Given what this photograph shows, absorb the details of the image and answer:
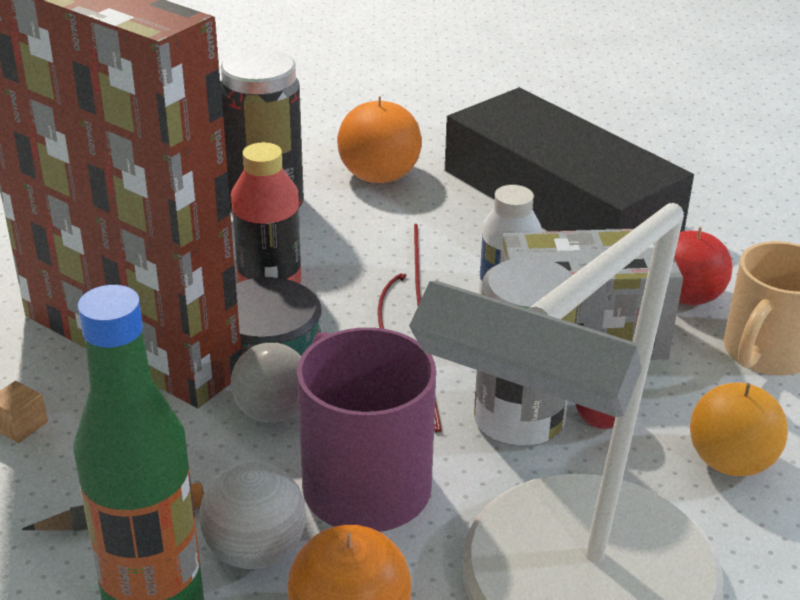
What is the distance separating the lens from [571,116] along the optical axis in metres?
1.166

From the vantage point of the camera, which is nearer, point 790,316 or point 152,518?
point 152,518

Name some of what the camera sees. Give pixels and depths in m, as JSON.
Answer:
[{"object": "bottle", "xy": [133, 462], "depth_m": 0.659}, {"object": "jar", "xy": [262, 110], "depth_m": 1.053}]

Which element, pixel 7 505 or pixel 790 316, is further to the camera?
pixel 790 316

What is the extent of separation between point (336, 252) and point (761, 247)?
1.159 feet

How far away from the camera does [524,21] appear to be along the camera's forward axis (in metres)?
1.489

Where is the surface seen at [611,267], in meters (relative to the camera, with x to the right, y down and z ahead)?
(0.098, -0.015, 0.582)

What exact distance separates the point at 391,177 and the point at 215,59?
381 millimetres

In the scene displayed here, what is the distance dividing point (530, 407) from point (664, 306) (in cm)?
15.0

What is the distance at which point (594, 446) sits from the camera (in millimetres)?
889

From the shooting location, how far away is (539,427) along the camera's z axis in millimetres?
875

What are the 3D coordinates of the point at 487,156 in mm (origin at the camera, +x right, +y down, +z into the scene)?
(79, -130, 1142)

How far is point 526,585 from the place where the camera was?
2.498 ft

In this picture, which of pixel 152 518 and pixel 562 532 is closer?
pixel 152 518

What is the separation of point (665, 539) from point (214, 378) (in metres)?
0.341

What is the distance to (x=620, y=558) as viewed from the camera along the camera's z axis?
30.71 inches

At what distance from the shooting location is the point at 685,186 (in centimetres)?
108.4

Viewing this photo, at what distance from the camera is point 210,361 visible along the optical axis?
2.975ft
